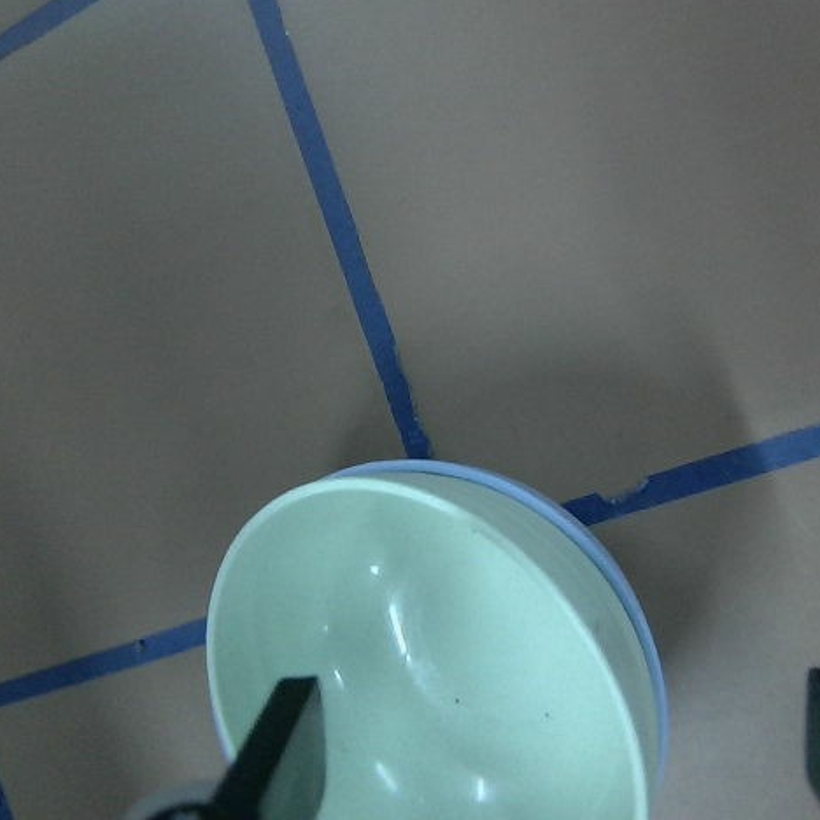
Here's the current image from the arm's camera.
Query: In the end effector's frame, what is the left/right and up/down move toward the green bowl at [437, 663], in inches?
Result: 1.3 inches left / 1.7 inches down
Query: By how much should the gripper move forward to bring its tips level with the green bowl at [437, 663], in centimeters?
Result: Approx. 10.9 centimeters
